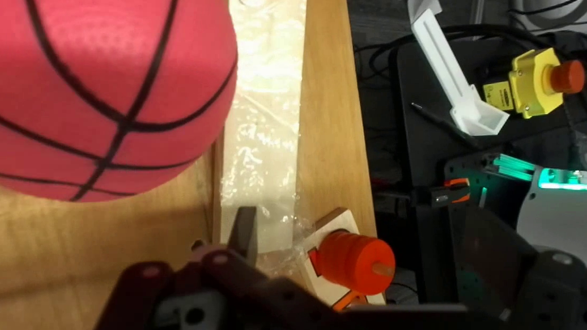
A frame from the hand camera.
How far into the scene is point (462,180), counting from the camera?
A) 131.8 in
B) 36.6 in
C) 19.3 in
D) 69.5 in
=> C) 19.3 in
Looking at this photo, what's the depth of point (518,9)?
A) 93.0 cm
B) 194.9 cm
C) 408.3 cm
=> B) 194.9 cm
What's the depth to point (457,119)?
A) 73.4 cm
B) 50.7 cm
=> B) 50.7 cm
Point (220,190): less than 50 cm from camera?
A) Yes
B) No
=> A) Yes
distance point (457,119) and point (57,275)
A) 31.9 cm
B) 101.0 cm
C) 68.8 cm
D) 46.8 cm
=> D) 46.8 cm
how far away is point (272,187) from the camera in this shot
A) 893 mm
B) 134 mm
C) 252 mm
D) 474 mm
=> C) 252 mm
